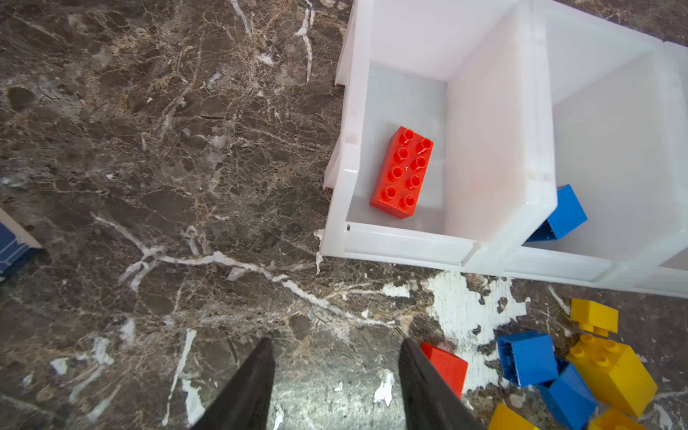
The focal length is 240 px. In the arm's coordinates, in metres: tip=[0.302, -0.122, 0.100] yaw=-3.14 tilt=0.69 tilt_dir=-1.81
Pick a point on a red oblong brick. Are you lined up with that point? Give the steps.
Red oblong brick: at (402, 173)
Going straight down, the gripper lands at: (309, 311)
Offset right in the picture ≈ 0.070 m
Offset up in the picture ≈ 0.099 m
Picture right, in the arm's axes = (cos(yaw), sin(yaw)) = (cos(-3.14), sin(-3.14)) = (-1.000, -0.002)
Picture up, in the arm's axes = (-sin(yaw), cos(yaw)) = (0.002, -1.000)
Move = offset right * picture right + offset up * picture up = 0.070 * (-1.000, -0.002) + 0.099 * (0.002, -1.000) = (-0.070, -0.099) m
Goal = tip + move = (0.302, -0.122) + (-0.070, -0.099) = (0.232, -0.221) m
Length of the move = sqrt((-0.070)^2 + (-0.099)^2) = 0.121 m
Lined up (within 0.02 m)? 0.121 >= 0.02, so no
